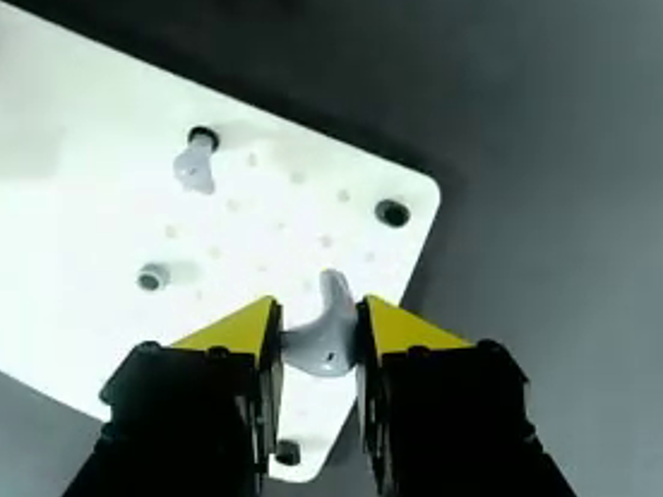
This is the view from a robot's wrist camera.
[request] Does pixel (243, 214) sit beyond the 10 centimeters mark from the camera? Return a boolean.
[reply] true
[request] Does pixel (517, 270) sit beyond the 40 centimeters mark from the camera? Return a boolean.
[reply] false
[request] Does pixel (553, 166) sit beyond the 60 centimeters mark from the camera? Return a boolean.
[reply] false
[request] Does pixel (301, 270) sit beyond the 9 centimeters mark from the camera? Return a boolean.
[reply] true
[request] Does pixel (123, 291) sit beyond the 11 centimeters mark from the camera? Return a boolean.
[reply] true
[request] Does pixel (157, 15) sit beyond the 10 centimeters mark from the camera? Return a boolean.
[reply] true
